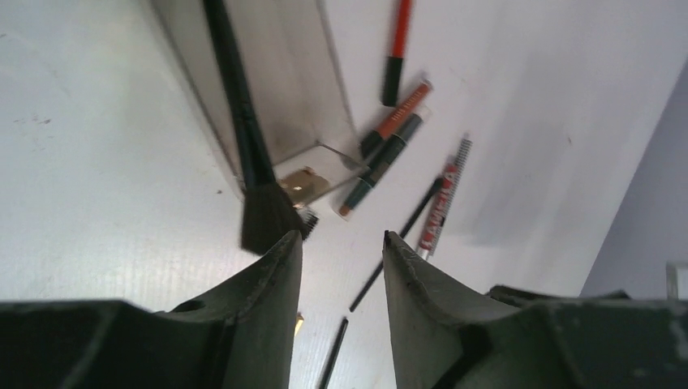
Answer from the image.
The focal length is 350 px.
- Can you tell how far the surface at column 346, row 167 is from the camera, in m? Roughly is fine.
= 0.30
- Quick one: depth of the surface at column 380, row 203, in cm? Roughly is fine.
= 33
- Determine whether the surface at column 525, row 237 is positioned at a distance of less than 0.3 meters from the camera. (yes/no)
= no
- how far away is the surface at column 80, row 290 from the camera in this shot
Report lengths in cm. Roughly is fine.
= 22
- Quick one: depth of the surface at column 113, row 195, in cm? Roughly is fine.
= 22
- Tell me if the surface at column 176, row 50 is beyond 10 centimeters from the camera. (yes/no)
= yes
